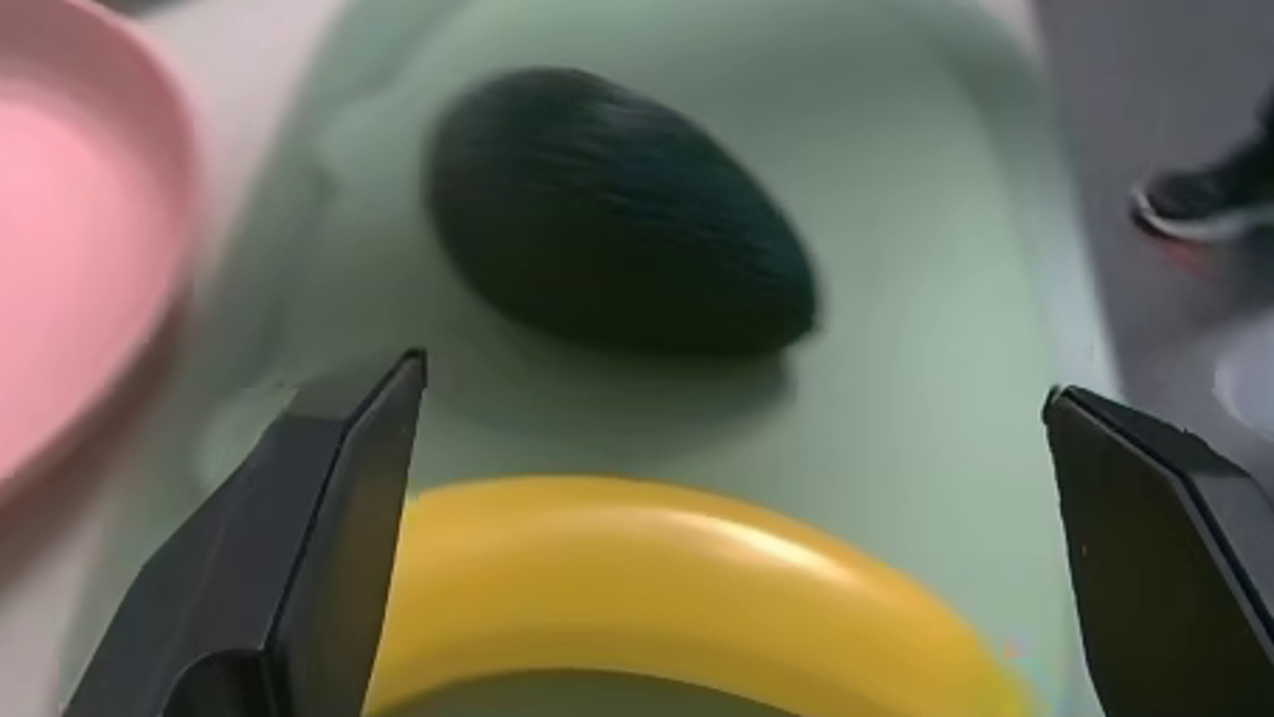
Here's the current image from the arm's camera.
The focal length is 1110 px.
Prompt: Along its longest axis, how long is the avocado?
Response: 0.078 meters

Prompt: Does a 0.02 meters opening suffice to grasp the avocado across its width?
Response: No

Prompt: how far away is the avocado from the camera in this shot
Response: 0.199 meters

